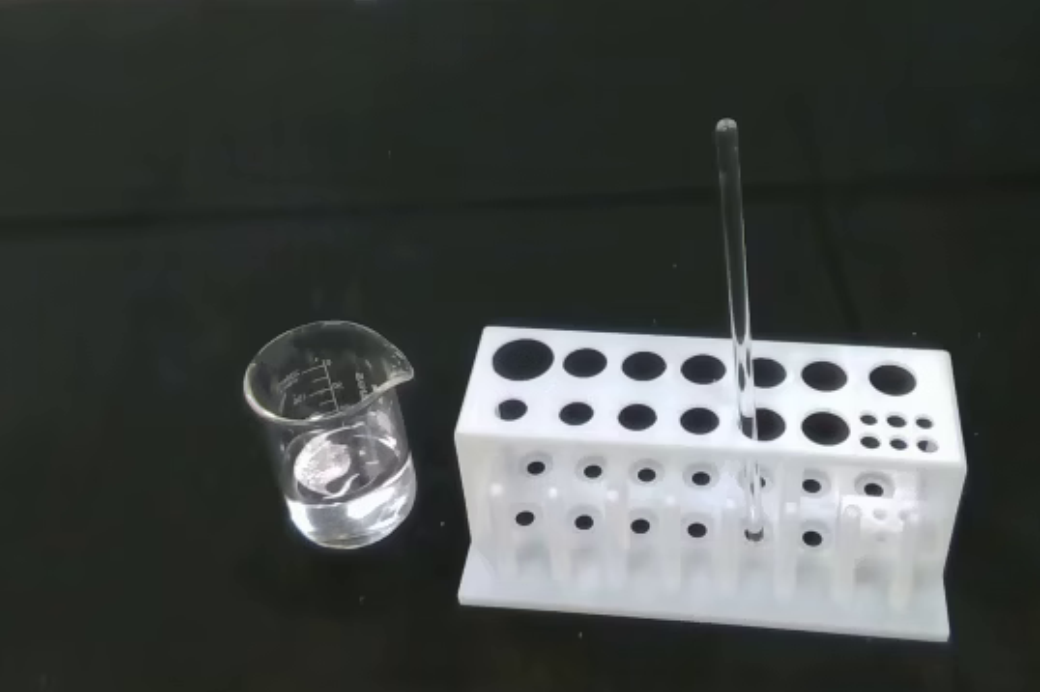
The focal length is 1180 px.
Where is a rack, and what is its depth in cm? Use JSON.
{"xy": [708, 495], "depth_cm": 52.8}
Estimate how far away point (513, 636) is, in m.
0.554
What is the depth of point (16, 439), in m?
0.654
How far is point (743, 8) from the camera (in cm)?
99.2
